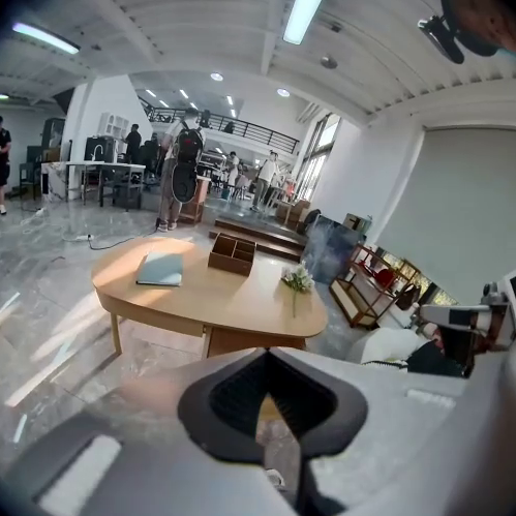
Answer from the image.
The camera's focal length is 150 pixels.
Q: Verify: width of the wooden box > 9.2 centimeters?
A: Yep
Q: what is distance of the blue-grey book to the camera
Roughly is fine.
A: Approx. 51 centimeters
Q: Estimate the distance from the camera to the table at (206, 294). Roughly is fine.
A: Approx. 51 centimeters
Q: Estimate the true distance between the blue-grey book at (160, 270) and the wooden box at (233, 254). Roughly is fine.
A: Approx. 29 centimeters
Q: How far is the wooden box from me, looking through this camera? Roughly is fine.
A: Approx. 66 centimeters
